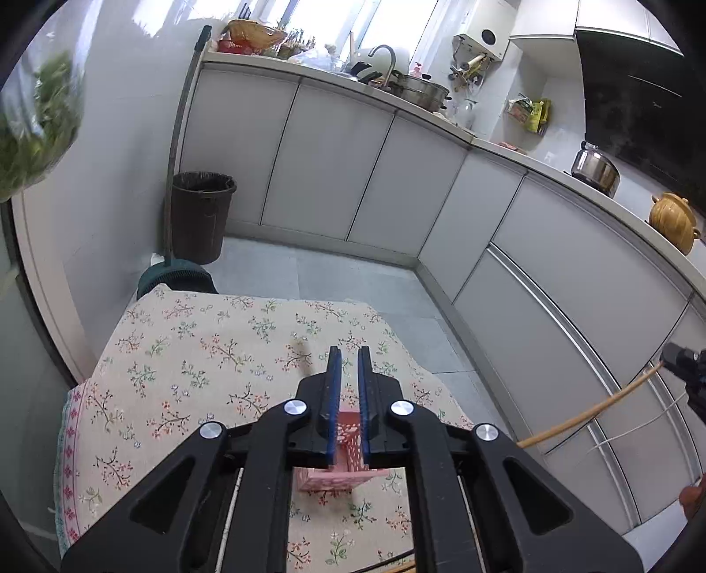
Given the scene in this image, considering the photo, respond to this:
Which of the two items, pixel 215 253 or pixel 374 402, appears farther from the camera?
pixel 215 253

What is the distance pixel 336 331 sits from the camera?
0.487 metres

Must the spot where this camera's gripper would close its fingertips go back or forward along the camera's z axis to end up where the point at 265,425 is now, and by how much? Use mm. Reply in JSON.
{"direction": "back", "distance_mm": 60}

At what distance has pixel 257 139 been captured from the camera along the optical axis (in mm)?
893

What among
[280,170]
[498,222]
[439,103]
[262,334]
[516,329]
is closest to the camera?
[262,334]

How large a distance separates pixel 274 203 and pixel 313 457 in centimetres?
114.2

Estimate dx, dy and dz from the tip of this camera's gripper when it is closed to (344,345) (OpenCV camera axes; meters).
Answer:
(-0.015, 0.065, 0.336)

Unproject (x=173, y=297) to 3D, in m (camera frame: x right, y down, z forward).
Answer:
(-0.323, 0.017, 0.413)

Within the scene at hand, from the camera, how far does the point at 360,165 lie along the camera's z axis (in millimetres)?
1058

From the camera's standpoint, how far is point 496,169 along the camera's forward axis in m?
0.932

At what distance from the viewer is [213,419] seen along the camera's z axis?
282mm

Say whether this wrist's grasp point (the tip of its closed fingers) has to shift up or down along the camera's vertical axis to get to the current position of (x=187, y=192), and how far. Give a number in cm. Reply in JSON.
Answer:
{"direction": "up", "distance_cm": 33.9}

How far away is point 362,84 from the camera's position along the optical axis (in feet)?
2.719

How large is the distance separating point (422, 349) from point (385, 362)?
55.3 centimetres

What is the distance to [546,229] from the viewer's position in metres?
0.714

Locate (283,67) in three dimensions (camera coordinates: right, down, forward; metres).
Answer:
(-0.252, -0.807, 0.723)

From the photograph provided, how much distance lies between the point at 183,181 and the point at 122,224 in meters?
0.374

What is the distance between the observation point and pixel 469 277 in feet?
3.438

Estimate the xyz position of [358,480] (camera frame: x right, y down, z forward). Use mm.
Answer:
(6, 191, 222)

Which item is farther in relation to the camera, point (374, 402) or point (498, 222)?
point (498, 222)

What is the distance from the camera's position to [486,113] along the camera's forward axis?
129.2 centimetres

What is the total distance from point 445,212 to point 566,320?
2.609ft

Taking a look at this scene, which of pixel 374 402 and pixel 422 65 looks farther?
pixel 422 65

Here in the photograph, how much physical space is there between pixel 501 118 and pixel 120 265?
1914 millimetres

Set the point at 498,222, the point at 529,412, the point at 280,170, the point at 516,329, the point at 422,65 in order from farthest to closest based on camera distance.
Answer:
the point at 422,65
the point at 280,170
the point at 498,222
the point at 516,329
the point at 529,412

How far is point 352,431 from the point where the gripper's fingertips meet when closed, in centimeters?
18.9

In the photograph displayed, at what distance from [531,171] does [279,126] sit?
956mm
